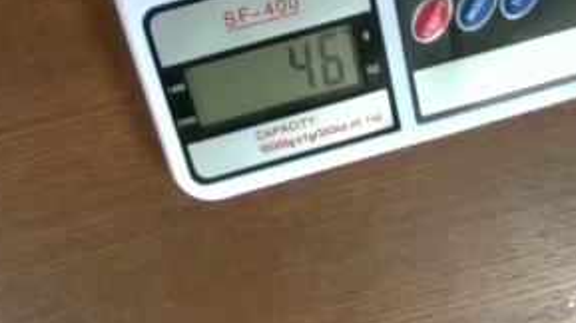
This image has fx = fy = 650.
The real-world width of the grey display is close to 0.019 m.
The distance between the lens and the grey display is 0.197 m.
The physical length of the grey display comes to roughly 0.051 m.
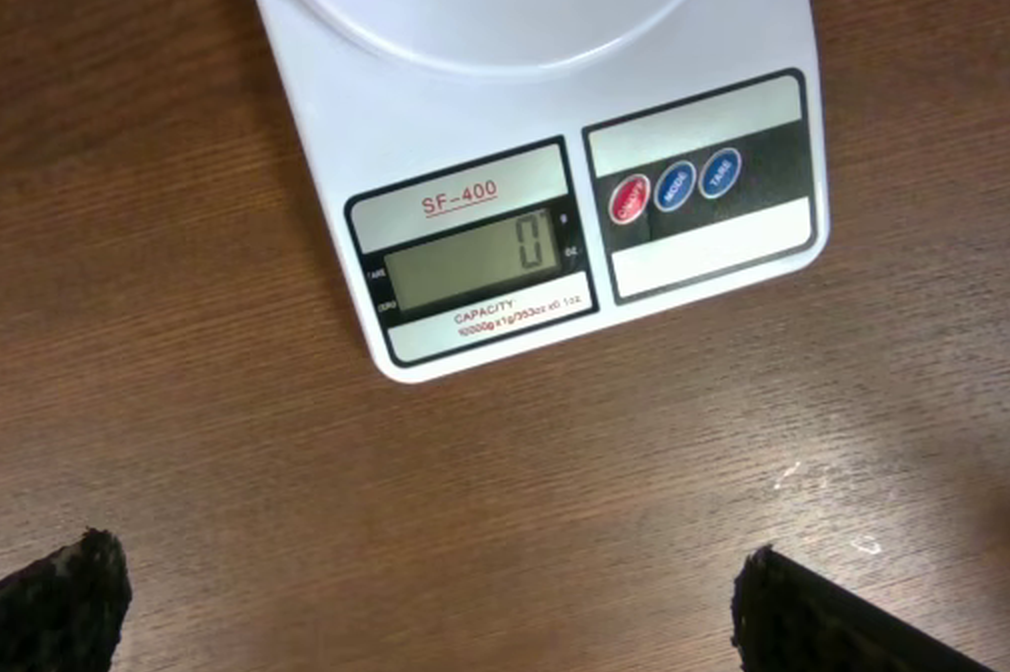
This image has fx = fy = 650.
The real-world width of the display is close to 0.017 m.
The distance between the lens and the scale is 0.191 m.
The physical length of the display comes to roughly 0.051 m.
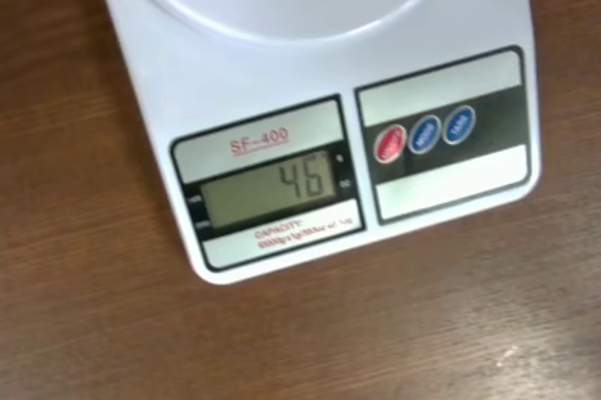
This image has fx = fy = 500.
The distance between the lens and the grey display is 0.198 m.
